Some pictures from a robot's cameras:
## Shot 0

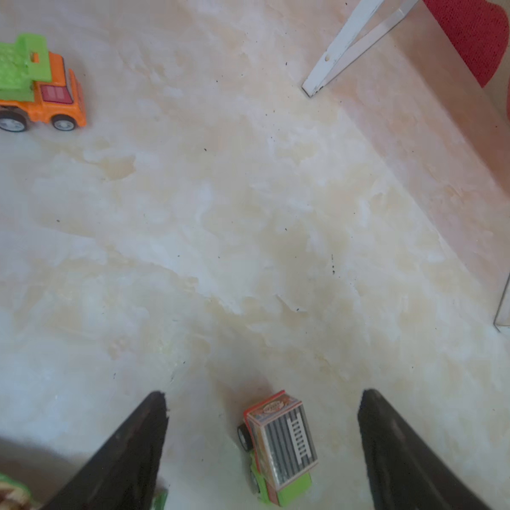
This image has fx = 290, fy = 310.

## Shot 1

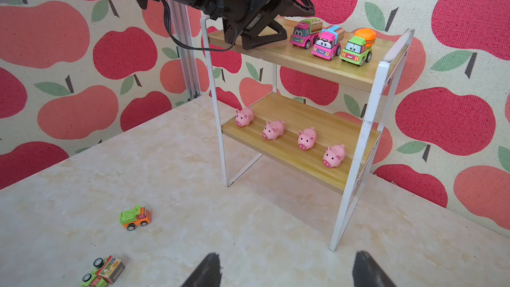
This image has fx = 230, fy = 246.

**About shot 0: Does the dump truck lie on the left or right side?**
left

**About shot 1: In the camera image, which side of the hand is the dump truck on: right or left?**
right

